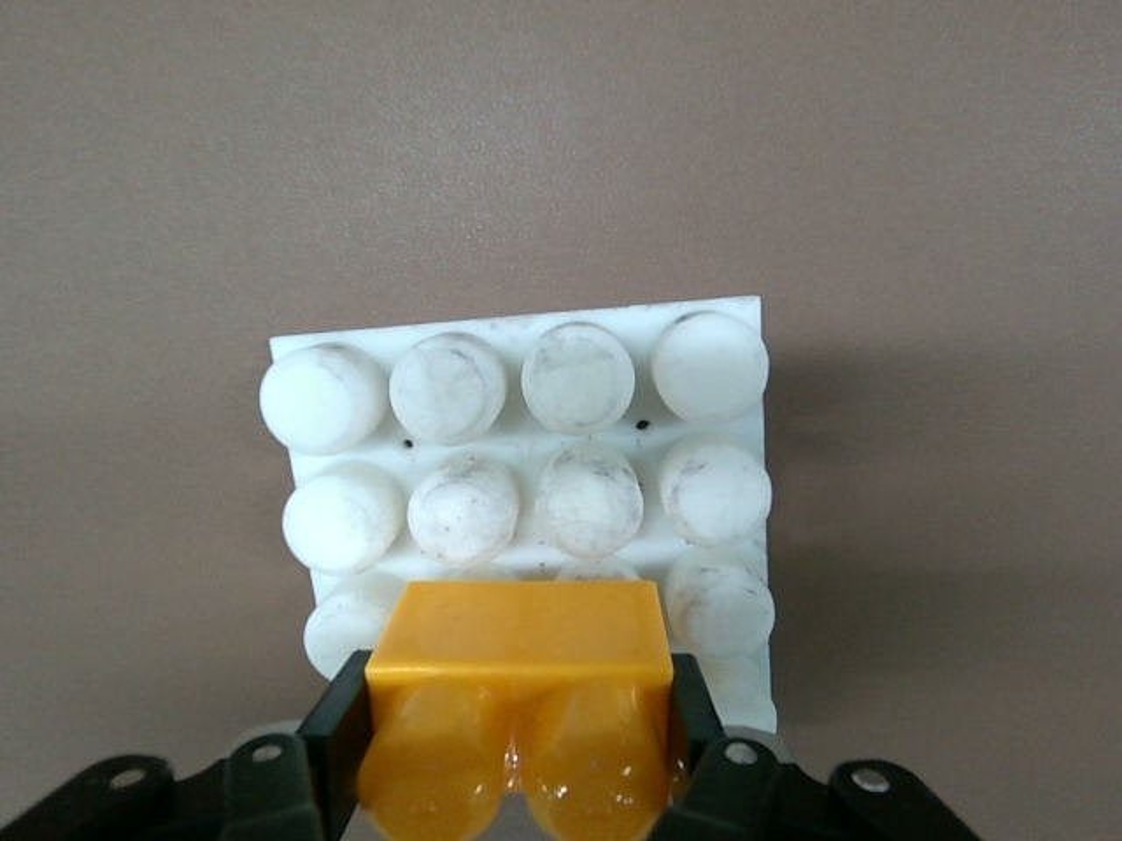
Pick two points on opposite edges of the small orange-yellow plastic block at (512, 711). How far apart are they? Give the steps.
Physical span ≈ 6.0 cm
Edge pixels: (372, 711), (670, 711)
Span in pixels = 670 - 372 = 298 px
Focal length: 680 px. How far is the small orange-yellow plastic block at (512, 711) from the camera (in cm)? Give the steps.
Distance = focal length × physical span / span in pixels = 680 × 6.0 / 298 = 13.7 cm
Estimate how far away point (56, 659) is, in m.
0.208
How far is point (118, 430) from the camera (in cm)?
19.2
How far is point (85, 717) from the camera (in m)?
0.212
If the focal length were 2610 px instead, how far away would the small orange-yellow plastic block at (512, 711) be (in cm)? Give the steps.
Distance = focal length × physical span / span in pixels = 2610 × 6.0 / 298 = 52.6 cm
